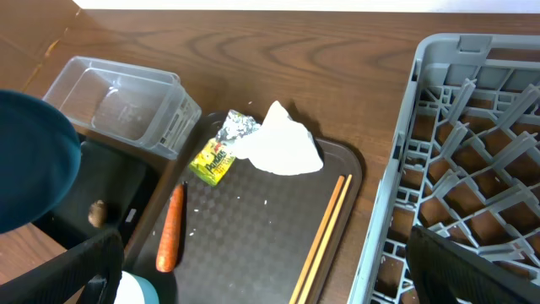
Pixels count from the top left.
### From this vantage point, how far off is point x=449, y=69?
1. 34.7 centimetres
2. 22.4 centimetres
1

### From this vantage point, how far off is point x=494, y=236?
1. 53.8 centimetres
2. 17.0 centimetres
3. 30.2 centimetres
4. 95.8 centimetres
3

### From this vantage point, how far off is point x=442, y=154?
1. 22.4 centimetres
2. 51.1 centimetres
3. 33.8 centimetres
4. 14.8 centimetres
3

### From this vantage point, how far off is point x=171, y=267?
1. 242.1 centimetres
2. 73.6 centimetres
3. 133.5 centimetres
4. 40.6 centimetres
4

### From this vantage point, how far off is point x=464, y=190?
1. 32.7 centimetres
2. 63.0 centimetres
1

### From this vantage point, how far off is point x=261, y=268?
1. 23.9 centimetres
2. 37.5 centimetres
2

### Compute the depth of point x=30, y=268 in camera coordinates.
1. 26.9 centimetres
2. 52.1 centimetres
2

